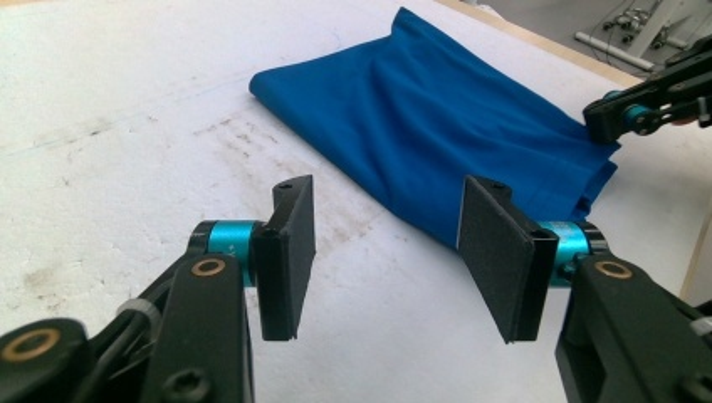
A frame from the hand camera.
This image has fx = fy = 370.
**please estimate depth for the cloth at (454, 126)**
approximately 0.253 m

